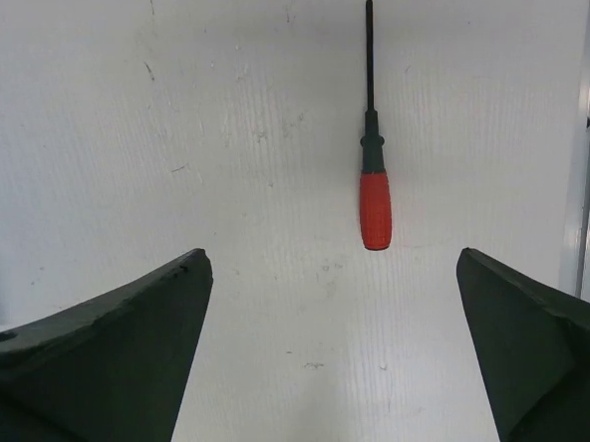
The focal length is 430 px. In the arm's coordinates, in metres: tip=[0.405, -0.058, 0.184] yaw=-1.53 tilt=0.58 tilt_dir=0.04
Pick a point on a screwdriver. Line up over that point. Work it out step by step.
Screwdriver: at (373, 143)
Where the gripper would land: (337, 158)
Offset right in the image: about 0.025 m
Offset up in the image: about 0.012 m
Image right, in the arm's axes = (cos(yaw), sin(yaw)) = (cos(-1.53), sin(-1.53)) = (0.041, -0.999)
Image up, in the arm's axes = (-sin(yaw), cos(yaw)) = (0.999, 0.041)
Move = offset right * image right + offset up * image up = 0.025 * (0.041, -0.999) + 0.012 * (0.999, 0.041) = (0.013, -0.024) m
Target = tip + move = (0.405, -0.058) + (0.013, -0.024) = (0.418, -0.082) m
Length of the move = sqrt(0.013^2 + (-0.024)^2) = 0.027 m
Already lined up (within 0.02 m)? 0.027 >= 0.02, so no
